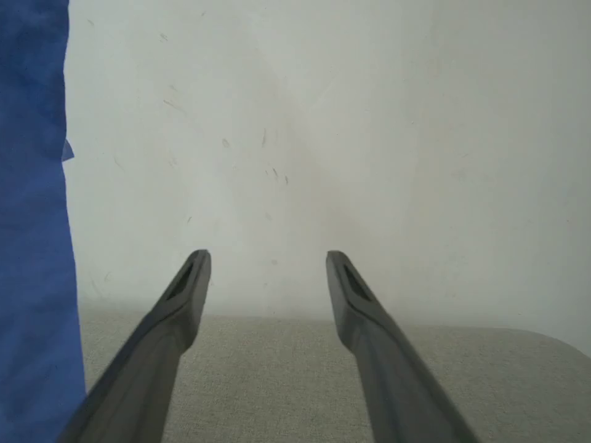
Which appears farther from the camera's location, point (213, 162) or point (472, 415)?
point (213, 162)

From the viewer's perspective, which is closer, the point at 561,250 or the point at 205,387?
the point at 205,387

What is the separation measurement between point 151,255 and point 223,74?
1.148 feet

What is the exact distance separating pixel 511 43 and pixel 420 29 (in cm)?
11.5

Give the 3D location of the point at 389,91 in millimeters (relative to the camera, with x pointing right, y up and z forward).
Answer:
(127, 178, 425)

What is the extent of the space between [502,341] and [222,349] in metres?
0.366

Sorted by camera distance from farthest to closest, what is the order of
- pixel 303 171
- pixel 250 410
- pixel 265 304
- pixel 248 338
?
pixel 265 304
pixel 303 171
pixel 248 338
pixel 250 410

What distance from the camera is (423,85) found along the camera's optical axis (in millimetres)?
419

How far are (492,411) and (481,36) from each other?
1.416ft

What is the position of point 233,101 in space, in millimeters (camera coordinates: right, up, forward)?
(-95, 180, 449)

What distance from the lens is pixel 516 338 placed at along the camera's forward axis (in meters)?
0.427

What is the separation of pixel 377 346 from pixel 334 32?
438 mm

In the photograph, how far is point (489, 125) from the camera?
42.8 centimetres

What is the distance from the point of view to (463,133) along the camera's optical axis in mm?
434

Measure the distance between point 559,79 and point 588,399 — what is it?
378 mm

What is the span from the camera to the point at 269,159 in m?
0.473

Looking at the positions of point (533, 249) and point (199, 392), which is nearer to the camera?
point (199, 392)

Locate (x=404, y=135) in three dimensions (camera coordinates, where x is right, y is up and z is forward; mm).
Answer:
(152, 121, 443)

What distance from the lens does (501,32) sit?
0.390m

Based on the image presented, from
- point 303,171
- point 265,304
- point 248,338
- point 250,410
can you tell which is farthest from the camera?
point 265,304

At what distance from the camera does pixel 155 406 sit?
63 millimetres

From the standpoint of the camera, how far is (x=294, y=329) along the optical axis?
0.420 metres

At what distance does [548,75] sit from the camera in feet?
1.317
